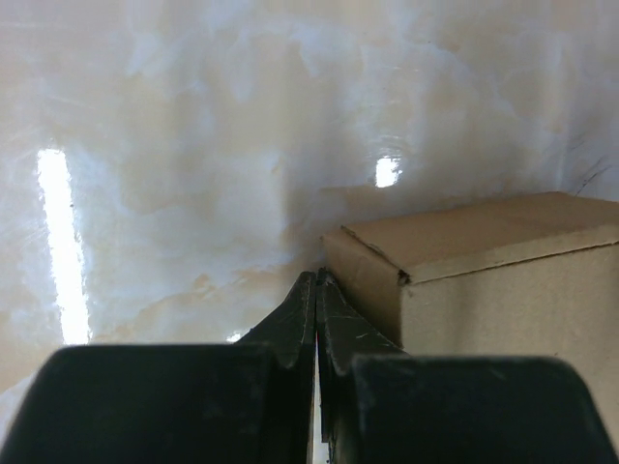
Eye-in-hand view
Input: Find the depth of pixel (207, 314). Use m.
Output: 0.148
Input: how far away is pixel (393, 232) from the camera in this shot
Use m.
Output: 0.130
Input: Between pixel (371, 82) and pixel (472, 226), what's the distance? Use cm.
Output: 6.3
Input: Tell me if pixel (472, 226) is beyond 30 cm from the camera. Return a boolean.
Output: False
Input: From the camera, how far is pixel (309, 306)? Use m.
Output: 0.105
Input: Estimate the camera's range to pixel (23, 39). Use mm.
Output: 115
